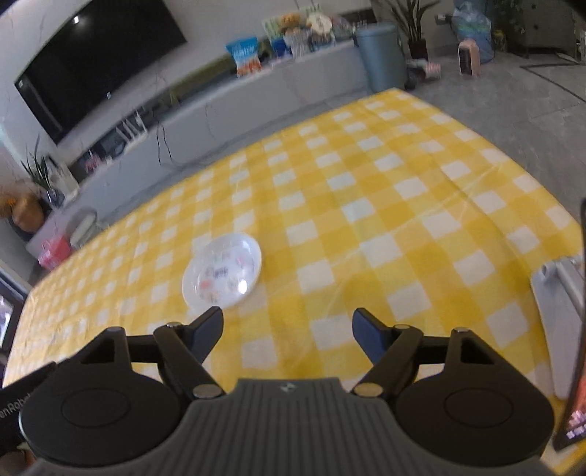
What's the actual width across the white plate at (222, 273)? [centimetres] No need to be exact. ~10 cm
Could you estimate how far the yellow-and-white checked cloth at (377, 204) is from the camera? [centimetres] No need to be exact. ~28 cm
Along the viewing direction, how far away is the white plate at (222, 273)? [centimetres] No need to be exact. ~29 cm
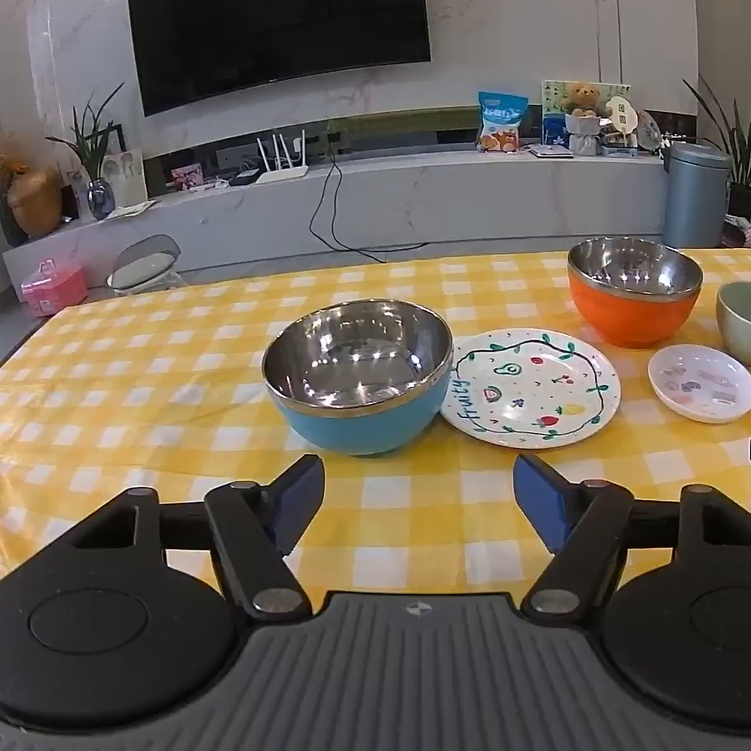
What's the actual width across the steel bowl at (357, 375)? [centimetres] No need to be exact. ~12 cm
Could you estimate how far the small white plate at (701, 383) is from the camera? [centimetres] No need to be exact. ~35 cm
Along the viewing direction, how far away is the steel bowl at (357, 375)? [centimetres] No need to be exact. ~34 cm
